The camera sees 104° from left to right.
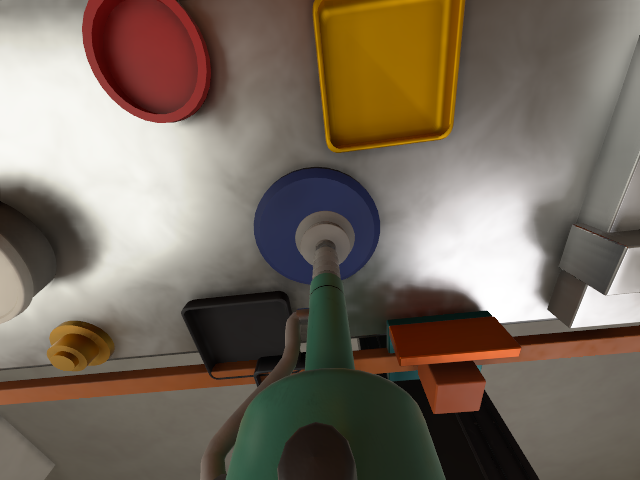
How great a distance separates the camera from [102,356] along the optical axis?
321mm

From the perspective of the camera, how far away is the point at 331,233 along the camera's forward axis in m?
0.172

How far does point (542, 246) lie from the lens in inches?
10.35

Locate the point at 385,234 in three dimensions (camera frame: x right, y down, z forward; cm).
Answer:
(6.7, -0.6, 25.7)

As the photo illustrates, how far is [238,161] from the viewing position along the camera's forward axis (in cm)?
22.6

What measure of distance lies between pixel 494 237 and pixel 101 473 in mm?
3324

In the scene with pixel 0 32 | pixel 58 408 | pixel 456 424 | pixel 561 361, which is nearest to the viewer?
pixel 0 32

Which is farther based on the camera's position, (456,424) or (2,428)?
(2,428)

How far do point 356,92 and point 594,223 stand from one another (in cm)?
25.1

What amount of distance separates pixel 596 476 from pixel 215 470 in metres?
3.670

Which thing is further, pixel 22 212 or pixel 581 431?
pixel 581 431

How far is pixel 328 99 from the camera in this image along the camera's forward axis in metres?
0.200

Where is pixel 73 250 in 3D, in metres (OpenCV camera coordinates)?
(-0.259, 0.011, 0.264)

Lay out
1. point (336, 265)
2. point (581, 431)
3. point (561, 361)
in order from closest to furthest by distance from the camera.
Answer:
point (336, 265) → point (561, 361) → point (581, 431)

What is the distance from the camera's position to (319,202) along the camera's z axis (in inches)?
8.97

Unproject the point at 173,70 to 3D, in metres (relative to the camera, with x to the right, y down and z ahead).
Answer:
(-0.110, -0.128, 0.190)

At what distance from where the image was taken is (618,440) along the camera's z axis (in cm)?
188.5

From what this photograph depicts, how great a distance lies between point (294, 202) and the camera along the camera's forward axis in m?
0.228

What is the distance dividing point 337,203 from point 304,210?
0.031m

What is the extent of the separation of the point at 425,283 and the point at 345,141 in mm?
178

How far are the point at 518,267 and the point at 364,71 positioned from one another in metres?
0.255

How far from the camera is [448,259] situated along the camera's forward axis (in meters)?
0.270
